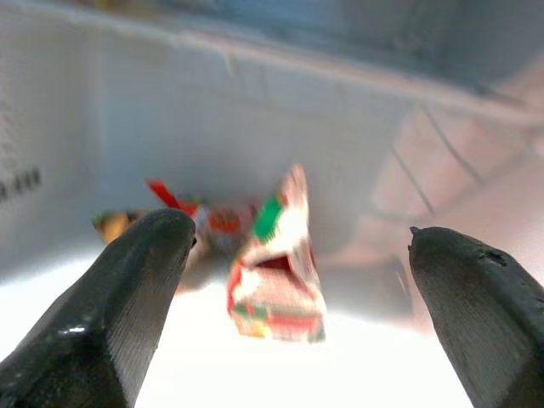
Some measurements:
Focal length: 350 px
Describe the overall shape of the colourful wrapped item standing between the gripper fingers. Roughly triangular, tapering to the top
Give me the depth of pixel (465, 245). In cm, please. Around 7.8 centimeters.
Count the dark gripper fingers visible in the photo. Two
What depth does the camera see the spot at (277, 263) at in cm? Around 22.3 centimeters.
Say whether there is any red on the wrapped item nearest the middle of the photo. Yes
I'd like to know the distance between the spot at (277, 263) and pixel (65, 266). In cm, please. Around 16.7 centimeters.
